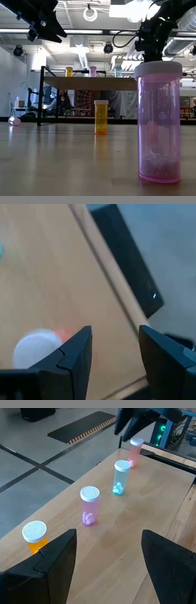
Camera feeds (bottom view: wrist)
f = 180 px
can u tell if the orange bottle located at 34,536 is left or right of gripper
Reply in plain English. To center on the orange bottle located at 34,536, the arm must translate left.
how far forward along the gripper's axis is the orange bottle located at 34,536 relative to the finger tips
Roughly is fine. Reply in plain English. Depth-wise, along the approach, the orange bottle located at 34,536 lies in front of the fingers by 7 cm.
